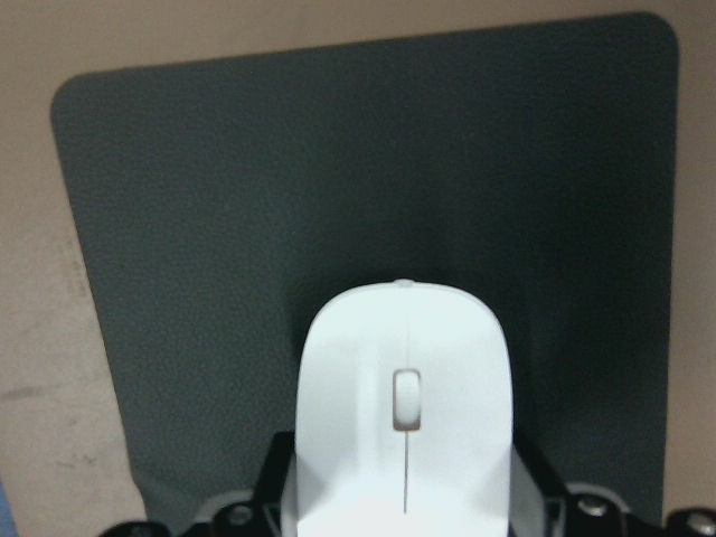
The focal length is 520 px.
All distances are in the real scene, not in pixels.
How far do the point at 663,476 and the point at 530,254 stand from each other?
0.086m

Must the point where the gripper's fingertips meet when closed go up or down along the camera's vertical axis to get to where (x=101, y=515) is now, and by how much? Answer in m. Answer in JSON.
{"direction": "down", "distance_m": 0.019}

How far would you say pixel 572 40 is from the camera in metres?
0.132

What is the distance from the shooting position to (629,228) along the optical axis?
14.4 centimetres

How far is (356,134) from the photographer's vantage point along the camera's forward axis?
0.450 ft

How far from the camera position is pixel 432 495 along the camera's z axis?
133 millimetres

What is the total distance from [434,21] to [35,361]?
0.147 m

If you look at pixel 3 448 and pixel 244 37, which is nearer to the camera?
pixel 244 37

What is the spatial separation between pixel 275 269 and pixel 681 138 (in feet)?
0.381

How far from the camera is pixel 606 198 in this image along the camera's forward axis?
0.142m

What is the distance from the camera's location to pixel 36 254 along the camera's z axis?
144mm

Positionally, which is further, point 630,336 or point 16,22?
point 630,336

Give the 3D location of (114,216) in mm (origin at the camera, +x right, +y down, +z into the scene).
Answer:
(-69, -13, 142)

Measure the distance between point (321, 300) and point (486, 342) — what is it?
0.154ft

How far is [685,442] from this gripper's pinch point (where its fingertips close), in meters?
0.089

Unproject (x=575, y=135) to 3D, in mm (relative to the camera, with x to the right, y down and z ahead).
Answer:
(56, -34, 138)

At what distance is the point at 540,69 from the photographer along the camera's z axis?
13.4cm

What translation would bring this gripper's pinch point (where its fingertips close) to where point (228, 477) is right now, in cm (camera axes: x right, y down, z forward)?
(-5.3, 0.6, 0.1)

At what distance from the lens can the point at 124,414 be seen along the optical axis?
0.155 meters

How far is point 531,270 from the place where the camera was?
14.6 centimetres

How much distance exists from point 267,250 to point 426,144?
0.171 ft

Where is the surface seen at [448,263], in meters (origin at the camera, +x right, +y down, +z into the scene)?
(0.023, 0.000, 0.145)

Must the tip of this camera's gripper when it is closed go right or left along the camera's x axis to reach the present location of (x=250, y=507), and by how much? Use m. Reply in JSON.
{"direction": "left", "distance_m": 0.036}
